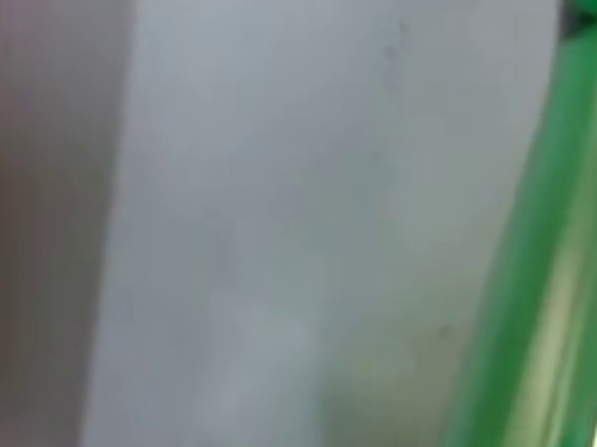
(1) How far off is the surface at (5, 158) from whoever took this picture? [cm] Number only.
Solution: 12.3
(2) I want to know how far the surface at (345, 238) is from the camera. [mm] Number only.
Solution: 125
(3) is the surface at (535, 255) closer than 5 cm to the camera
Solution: Nope
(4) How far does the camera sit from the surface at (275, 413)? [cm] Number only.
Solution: 12.8
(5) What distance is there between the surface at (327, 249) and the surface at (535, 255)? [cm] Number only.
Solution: 2.1
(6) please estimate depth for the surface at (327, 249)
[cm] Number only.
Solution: 12.5
